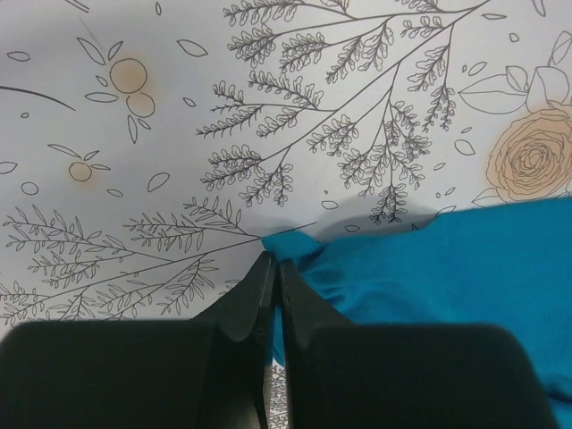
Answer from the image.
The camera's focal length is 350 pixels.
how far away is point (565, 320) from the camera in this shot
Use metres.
Approximately 0.171 m.

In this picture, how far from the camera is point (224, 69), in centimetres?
Around 11.9 cm.

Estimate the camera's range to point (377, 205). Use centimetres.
Approximately 14.5 cm.

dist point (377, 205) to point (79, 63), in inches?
Straight line: 4.8 in.

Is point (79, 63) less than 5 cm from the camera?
nope

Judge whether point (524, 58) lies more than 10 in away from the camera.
nope

